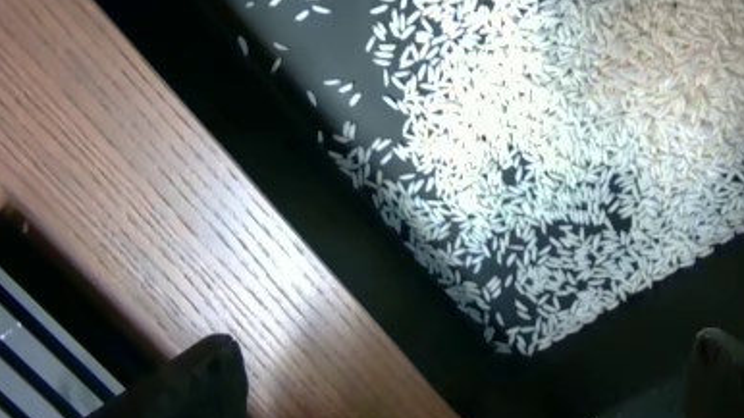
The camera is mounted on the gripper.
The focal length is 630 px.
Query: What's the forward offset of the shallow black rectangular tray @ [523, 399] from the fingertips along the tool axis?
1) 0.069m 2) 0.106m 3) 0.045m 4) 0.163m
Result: 2
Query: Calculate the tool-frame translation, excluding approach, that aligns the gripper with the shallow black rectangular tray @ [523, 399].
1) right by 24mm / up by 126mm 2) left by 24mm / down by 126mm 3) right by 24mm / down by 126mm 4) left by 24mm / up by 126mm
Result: 3
